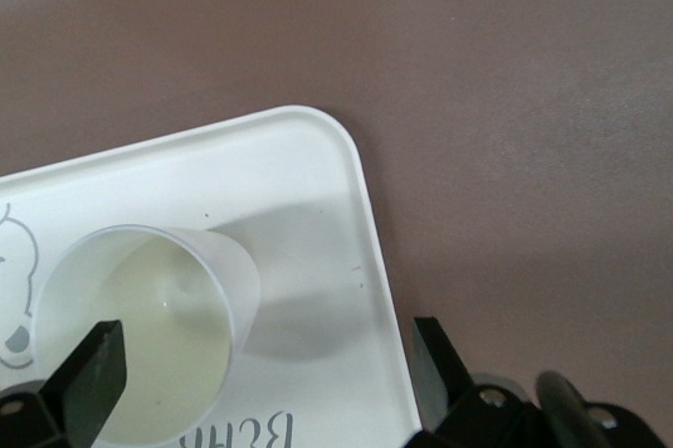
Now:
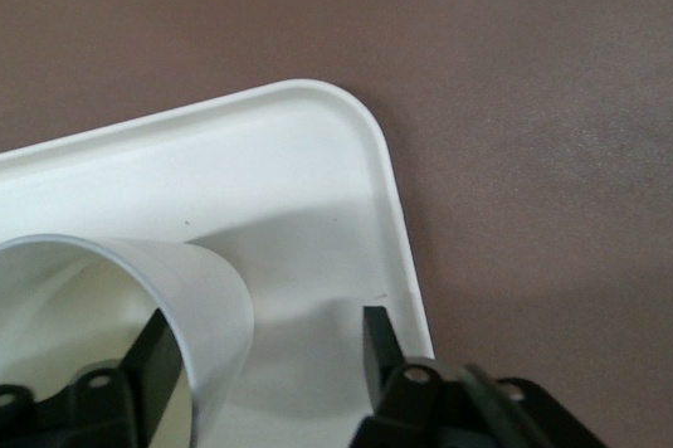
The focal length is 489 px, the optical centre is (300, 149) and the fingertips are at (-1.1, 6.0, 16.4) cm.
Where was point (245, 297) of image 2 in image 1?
[254, 271]
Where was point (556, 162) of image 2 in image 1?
[485, 166]
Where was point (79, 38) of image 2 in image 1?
[116, 69]
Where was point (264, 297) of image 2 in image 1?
[268, 270]
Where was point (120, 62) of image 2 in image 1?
[150, 89]
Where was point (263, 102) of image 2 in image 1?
[265, 122]
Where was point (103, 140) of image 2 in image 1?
[140, 152]
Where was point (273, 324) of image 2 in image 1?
[275, 290]
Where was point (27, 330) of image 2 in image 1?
[99, 296]
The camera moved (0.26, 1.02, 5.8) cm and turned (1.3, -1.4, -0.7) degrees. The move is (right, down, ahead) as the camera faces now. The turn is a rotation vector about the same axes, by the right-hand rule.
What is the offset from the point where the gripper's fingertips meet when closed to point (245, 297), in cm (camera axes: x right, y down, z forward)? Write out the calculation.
In image 1: (254, 271)
Lens distortion: small
With the camera's turn undone = (254, 271) rotated by (-1.3, 1.4, 0.7) degrees = (264, 282)
Parallax in x = 264 - 245 = 19 px
Pixels from centre = 264 - 300 = -36 px
Depth = (focal length * move right - pixels from centre * move ahead) / parallax = (489 * 0.26 - (-36) * 5.8) / 19 = (127.14 - (-208.8)) / 19 = 335.94 / 19 = 17.7 cm
Right of the camera = (x - centre x) * depth / focal length = (245 - 300) * 17.7 / 489 = -2.0 cm
Down from the camera = (y - centre y) * depth / focal length = (297 - 149) * 17.7 / 489 = 5.4 cm
From the fingertips = (right, down, depth) - fingertips = (-2.0, 5.4, 17.7) - (-1.1, 6.0, 16.4) = (-0.9, -0.6, 1.3) cm
If I closed now, would that point be between the fingertips? maybe
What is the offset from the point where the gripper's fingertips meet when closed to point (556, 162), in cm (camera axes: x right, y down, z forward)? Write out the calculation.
In image 1: (485, 166)
Lens distortion: small
With the camera's turn undone = (485, 166) rotated by (-1.3, 1.4, 0.7) degrees = (499, 180)
Parallax in x = 499 - 556 = -57 px
Pixels from centre = 499 - 300 = 199 px
Depth = (focal length * move right - pixels from centre * move ahead) / parallax = (489 * 0.26 - 199 * 5.8) / (-57) = (127.14 - 1154.2) / (-57) = -1027.06 / (-57) = 18.0 cm
Right of the camera = (x - centre x) * depth / focal length = (556 - 300) * 18.0 / 489 = 9.4 cm
Down from the camera = (y - centre y) * depth / focal length = (162 - 149) * 18.0 / 489 = 0.5 cm
From the fingertips = (right, down, depth) - fingertips = (9.4, 0.5, 18.0) - (-1.1, 6.0, 16.4) = (10.5, -5.5, 1.6) cm
If I closed now, would that point be between the fingertips? no
